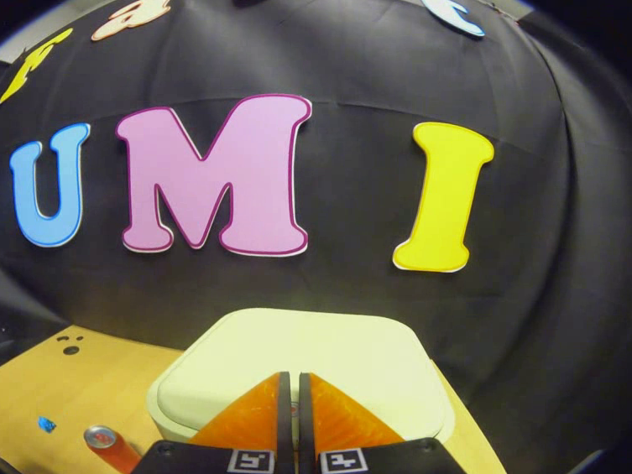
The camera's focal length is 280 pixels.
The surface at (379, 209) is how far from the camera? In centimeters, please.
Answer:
roughly 42.6cm
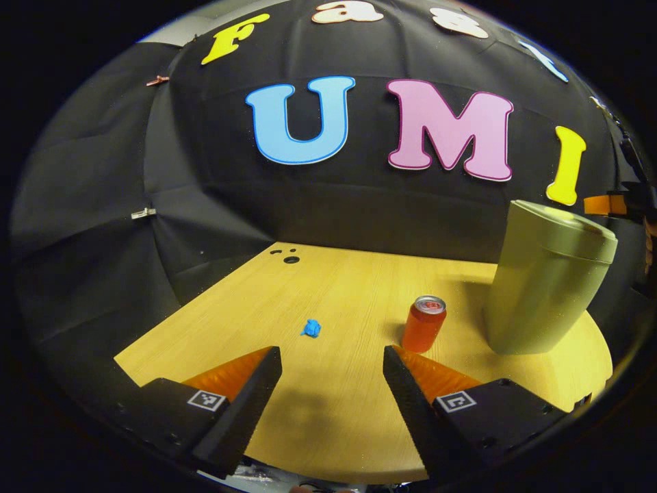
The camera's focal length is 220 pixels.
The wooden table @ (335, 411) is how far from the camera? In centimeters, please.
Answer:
roughly 22.2cm
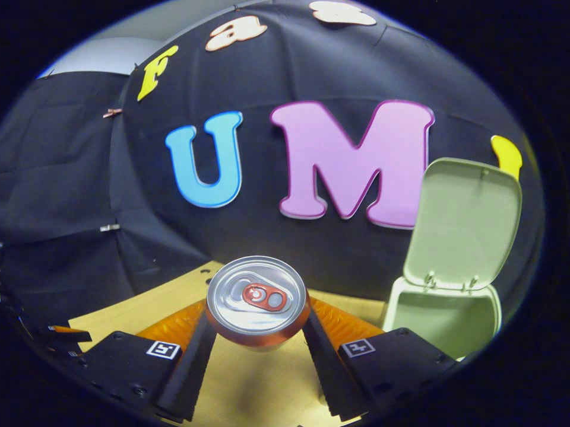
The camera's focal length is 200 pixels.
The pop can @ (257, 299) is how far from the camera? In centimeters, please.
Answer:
roughly 8.2cm
